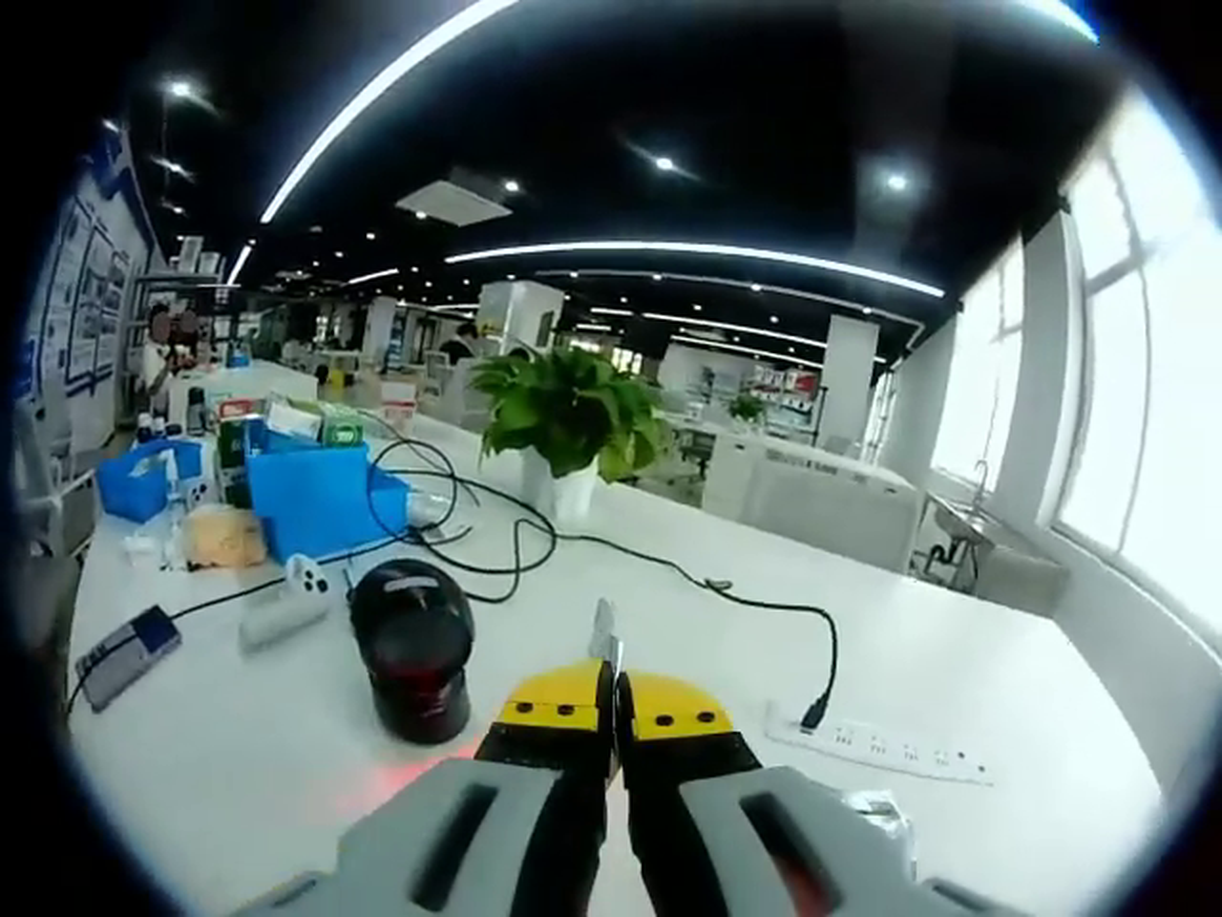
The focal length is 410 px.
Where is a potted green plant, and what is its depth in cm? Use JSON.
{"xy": [579, 421], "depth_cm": 63.3}
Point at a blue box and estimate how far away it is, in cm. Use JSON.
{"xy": [316, 491], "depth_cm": 36.9}
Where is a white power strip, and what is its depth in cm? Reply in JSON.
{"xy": [860, 744], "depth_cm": 28.3}
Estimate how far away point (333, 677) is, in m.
0.25
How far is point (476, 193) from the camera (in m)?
2.80
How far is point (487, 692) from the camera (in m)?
0.30
